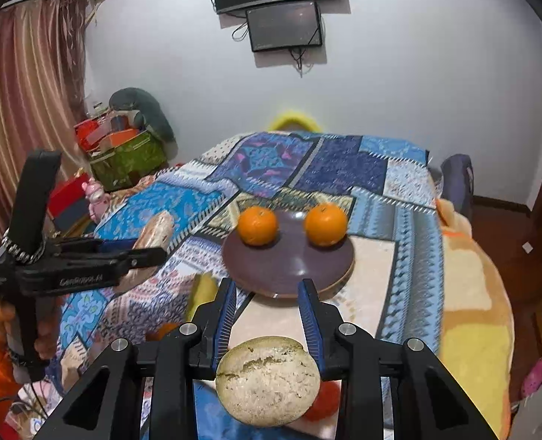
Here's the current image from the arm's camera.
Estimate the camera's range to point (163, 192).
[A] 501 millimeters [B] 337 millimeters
A
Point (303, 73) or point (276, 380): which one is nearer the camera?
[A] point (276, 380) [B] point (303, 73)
A
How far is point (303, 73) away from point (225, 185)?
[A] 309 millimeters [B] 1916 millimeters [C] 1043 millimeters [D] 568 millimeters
C
